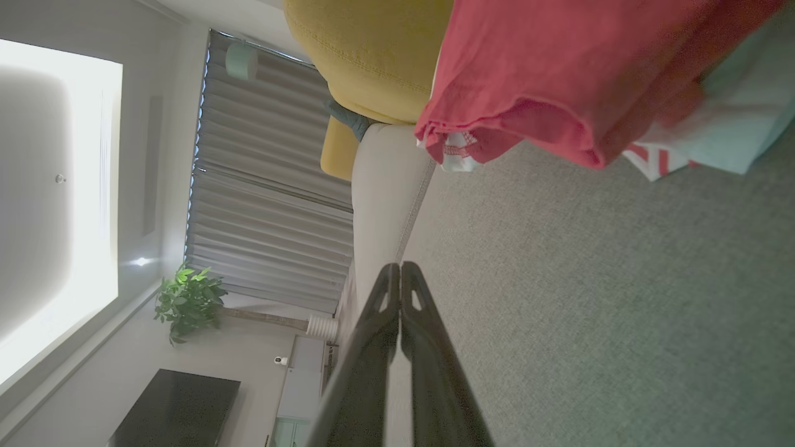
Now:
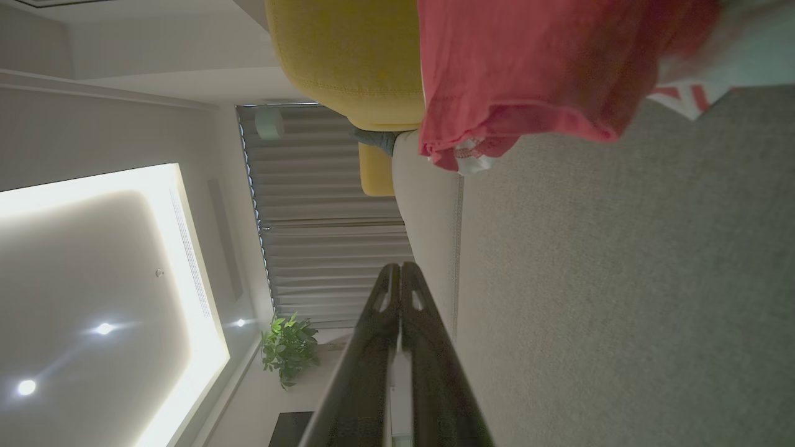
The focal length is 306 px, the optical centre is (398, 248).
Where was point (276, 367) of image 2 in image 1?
[168, 320]
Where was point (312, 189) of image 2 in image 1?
[266, 145]
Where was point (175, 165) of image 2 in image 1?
[118, 66]
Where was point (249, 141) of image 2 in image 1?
[212, 71]
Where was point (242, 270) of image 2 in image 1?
[160, 206]
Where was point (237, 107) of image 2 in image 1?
[211, 30]
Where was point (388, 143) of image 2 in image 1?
[360, 128]
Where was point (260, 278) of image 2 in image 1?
[178, 219]
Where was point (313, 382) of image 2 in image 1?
[208, 344]
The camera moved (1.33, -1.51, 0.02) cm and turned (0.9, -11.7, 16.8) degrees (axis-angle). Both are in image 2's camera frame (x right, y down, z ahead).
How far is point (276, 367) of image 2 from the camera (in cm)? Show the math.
In image 1: (168, 320)
Lens distortion: small
Without the rotation = (168, 320) rotated by (-0.9, 11.7, -16.8) degrees = (279, 365)
Disparity in x = 279 - 276 = 3 px, too small to triangulate
Depth by eye ≈ 352.8 cm
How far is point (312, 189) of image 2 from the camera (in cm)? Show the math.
In image 1: (266, 145)
Lens distortion: small
Without the rotation = (266, 145) rotated by (-0.9, 11.7, -16.8) degrees = (314, 188)
Disparity in x = 314 - 312 = 2 px, too small to triangulate
Depth by eye ≈ 388.3 cm
